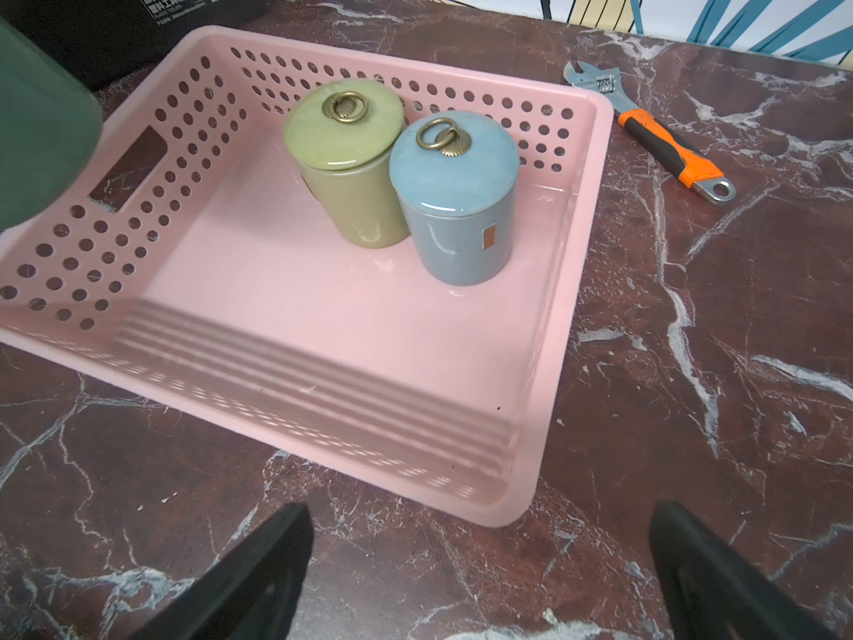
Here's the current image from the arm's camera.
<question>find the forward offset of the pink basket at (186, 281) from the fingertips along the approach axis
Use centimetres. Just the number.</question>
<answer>21.2</answer>
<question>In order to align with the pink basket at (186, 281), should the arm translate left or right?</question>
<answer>left</answer>
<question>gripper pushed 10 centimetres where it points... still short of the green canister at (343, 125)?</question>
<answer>Yes.</answer>
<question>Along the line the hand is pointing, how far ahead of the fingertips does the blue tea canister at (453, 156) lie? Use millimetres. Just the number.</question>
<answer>163</answer>
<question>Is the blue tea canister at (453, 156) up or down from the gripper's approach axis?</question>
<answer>up</answer>
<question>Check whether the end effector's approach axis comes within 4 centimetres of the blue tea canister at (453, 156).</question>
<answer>No.</answer>
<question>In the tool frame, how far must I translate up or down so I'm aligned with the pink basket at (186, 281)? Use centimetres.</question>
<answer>down by 2.1</answer>
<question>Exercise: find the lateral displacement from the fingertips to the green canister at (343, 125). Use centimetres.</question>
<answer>left by 8.5</answer>
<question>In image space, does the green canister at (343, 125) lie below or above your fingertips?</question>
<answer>Above.</answer>
